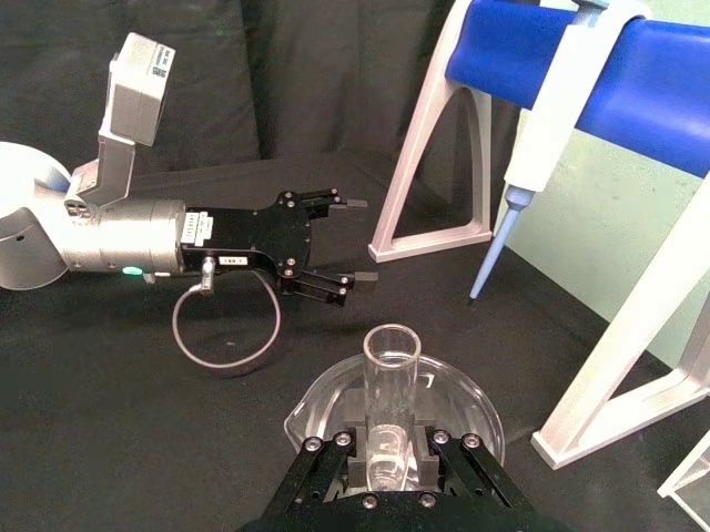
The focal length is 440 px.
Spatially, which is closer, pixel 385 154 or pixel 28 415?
pixel 28 415

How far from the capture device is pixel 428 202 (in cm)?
64.2

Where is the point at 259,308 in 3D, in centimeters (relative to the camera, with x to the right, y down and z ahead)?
(-9.5, 4.2, 43.5)

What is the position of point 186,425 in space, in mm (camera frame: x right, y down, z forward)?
(-126, 120, 328)

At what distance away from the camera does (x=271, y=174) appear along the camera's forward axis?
0.706m

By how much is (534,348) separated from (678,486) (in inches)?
5.74

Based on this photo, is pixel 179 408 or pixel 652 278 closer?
pixel 652 278

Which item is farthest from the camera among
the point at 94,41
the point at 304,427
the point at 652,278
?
the point at 94,41

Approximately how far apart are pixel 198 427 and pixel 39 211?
0.187 m

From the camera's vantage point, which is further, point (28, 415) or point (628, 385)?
point (628, 385)

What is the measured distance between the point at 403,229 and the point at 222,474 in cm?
37.2

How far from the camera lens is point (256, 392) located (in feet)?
1.162

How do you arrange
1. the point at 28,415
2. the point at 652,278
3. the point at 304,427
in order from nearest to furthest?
the point at 304,427, the point at 652,278, the point at 28,415

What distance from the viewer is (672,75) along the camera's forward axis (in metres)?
0.244

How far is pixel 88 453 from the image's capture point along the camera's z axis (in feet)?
1.002

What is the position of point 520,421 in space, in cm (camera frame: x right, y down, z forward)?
(13.2, 12.3, 34.5)

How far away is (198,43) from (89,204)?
42.9cm

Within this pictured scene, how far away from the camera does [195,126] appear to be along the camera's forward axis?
2.228 feet

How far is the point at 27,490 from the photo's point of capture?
0.284 meters

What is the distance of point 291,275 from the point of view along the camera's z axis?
32.0cm

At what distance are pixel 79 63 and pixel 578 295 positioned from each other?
2.943 feet

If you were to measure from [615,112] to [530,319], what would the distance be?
0.229 meters

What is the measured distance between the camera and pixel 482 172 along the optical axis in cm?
50.8
